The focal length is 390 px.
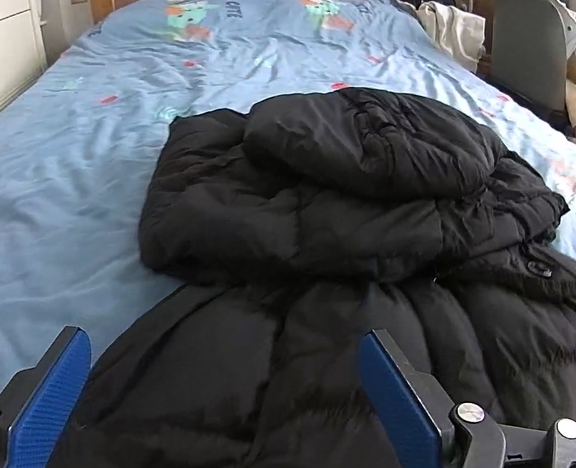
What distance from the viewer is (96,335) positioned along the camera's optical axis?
309 millimetres

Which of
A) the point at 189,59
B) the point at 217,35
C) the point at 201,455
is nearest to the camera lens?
the point at 201,455

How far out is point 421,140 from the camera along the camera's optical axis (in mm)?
366

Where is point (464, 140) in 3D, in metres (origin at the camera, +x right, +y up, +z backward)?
(0.206, 0.104, -0.400)

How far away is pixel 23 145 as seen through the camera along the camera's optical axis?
584 millimetres

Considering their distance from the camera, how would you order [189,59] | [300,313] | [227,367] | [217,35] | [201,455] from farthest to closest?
[217,35]
[189,59]
[300,313]
[227,367]
[201,455]

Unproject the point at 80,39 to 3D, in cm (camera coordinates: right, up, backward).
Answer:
(-76.9, 75.8, -118.0)

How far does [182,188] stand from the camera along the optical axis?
1.272ft

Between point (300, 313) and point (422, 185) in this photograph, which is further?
point (422, 185)

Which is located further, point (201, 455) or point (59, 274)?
point (59, 274)

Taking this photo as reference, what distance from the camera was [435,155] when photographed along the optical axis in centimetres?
34.4

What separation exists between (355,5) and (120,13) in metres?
0.990

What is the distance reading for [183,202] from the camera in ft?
1.162

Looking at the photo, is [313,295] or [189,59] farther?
[189,59]

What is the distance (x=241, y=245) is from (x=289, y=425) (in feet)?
0.508

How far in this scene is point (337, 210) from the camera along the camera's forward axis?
0.333 meters

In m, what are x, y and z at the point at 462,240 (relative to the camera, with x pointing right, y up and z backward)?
(0.157, -0.007, -0.318)

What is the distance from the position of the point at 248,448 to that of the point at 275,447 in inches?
0.67

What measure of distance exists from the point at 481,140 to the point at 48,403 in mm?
486

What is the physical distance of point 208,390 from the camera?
0.776 ft

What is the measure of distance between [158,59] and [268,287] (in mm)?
946

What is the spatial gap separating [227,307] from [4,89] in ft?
4.653

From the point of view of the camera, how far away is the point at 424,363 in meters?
0.246
